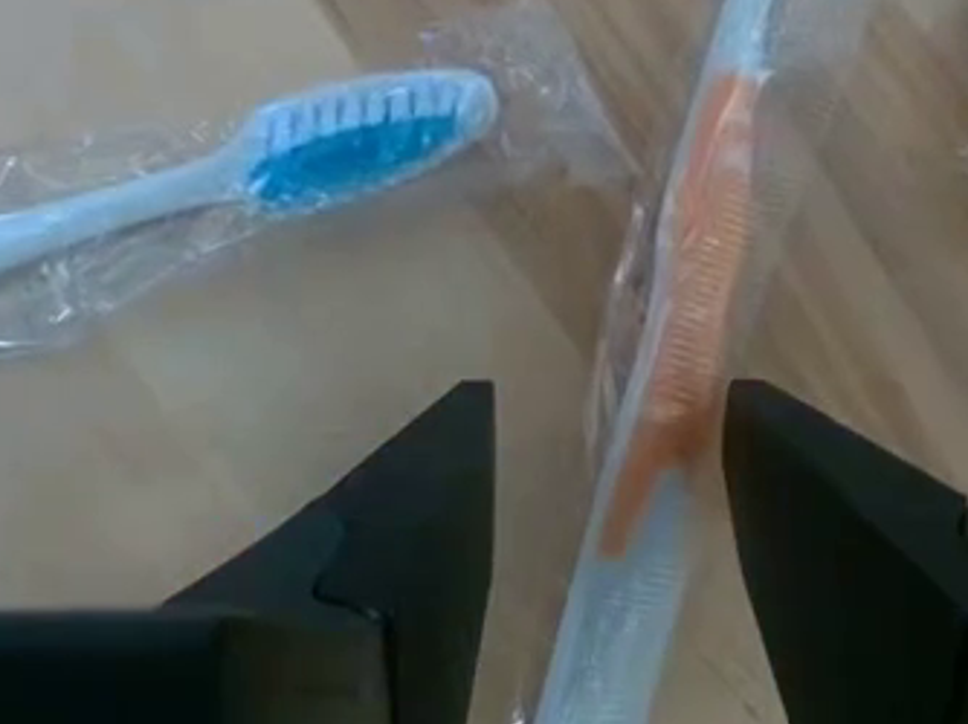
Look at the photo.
Tap the orange-handled toothbrush at (676, 308) on its left side, camera view. Does the orange-handled toothbrush at (676, 308) end up farther or closer, relative to the blue toothbrush at (42, 236)? Answer in JSON. Answer: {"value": "farther"}
After a top-bottom mirror of this image, would the orange-handled toothbrush at (676, 308) sit in the left or right half? Answer in JSON. Answer: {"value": "right"}
